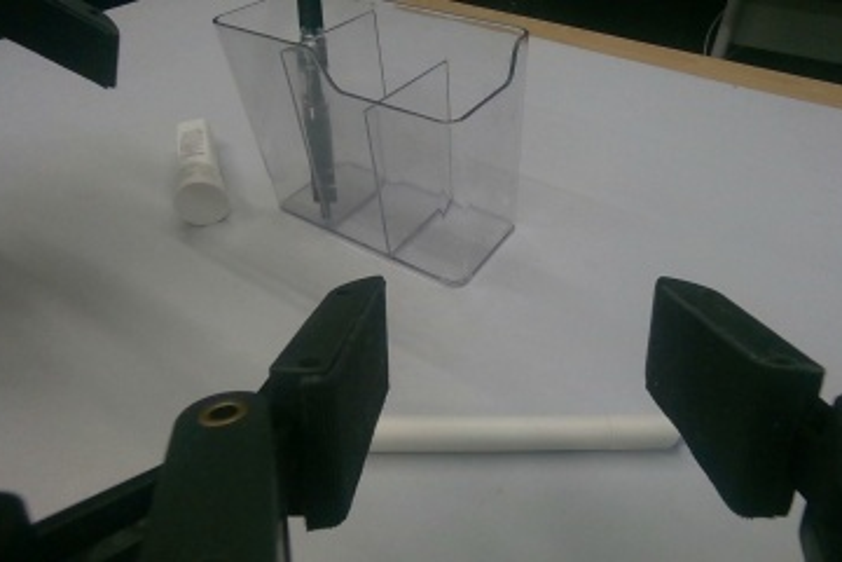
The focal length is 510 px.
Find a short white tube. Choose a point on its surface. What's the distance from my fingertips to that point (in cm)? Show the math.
Where the fingertips would meet: at (503, 310), depth: about 11.2 cm
Short white tube: at (199, 172), depth: about 27.6 cm
Forward = object depth - fingertip depth = 27.6 - 11.2 = 16.4 cm
Right of the fingertips: about -15.3 cm
Down from the fingertips: about -6.6 cm
Total distance = sqrt(forward^2 + right^2 + down^2) = sqrt(16.4^2 + (-15.3)^2 + (-6.6)^2) = 23.4 cm
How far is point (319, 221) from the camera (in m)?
0.274
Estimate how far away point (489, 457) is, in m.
0.185
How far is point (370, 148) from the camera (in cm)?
21.4
